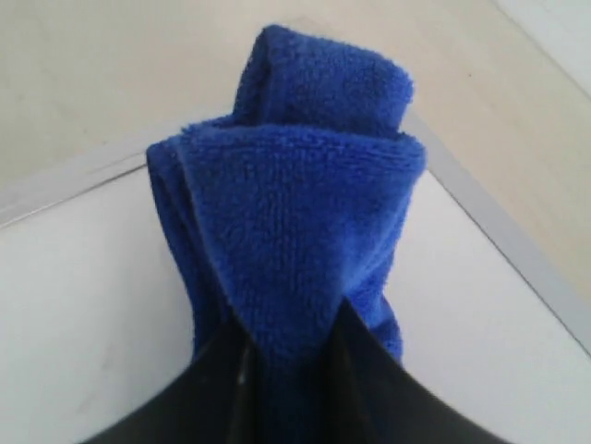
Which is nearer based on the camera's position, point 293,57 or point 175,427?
point 175,427

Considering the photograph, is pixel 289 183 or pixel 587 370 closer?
pixel 289 183

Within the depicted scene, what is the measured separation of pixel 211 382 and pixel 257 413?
0.019 metres

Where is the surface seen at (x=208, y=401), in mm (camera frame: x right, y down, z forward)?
(-13, 30, 70)

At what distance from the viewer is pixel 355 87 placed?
0.100m

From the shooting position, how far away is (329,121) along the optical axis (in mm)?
100

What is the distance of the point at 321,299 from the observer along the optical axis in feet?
0.290

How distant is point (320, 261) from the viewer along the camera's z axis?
89 millimetres

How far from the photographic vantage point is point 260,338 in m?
0.091

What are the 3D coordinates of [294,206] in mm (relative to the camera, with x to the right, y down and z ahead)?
(0, 1, 87)

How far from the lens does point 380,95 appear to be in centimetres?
10.2

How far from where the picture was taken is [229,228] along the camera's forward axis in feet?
0.287

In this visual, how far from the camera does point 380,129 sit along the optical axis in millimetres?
103

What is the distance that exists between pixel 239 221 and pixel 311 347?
0.091 feet

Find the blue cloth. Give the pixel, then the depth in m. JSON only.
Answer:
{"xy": [295, 203], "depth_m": 0.087}

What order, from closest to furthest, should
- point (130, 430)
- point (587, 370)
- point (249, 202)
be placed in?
point (130, 430) < point (249, 202) < point (587, 370)

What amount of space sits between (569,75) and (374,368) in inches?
10.16

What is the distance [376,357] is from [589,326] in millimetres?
145
